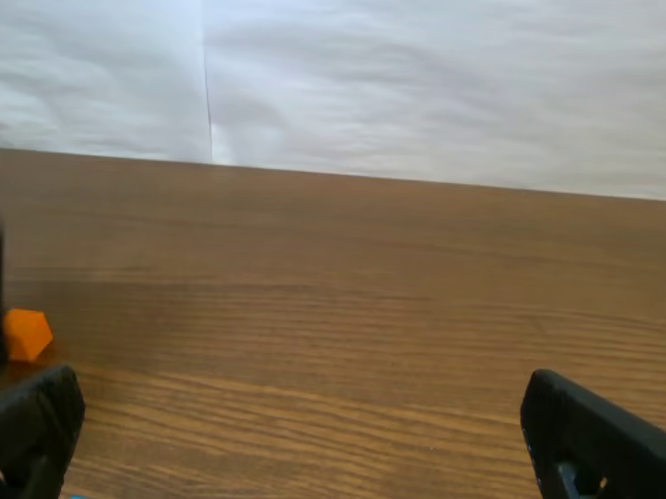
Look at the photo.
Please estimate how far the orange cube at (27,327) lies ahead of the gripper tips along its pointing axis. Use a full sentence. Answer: Depth-wise, along the approach, the orange cube at (27,327) lies in front of the fingers by 7.3 in.
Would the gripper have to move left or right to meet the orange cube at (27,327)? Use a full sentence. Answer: Aligning the TCP with the orange cube at (27,327) requires a shift to the left.
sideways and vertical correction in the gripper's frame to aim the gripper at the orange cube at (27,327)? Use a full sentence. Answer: To center the orange cube at (27,327) on the tool axis, the gripper moves 7.9 in left and 5.0 in down.
